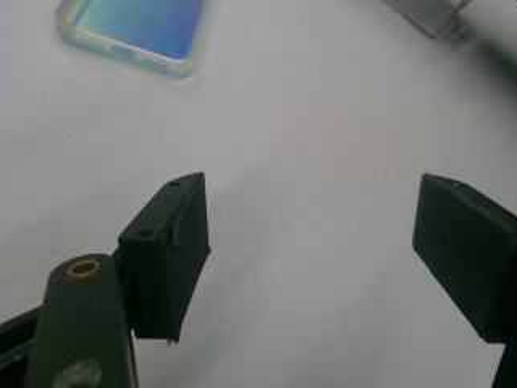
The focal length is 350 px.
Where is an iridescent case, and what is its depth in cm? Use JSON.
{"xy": [141, 31], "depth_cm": 20.7}
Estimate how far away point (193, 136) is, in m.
0.19
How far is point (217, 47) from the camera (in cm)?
22.5
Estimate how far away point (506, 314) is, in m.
0.07
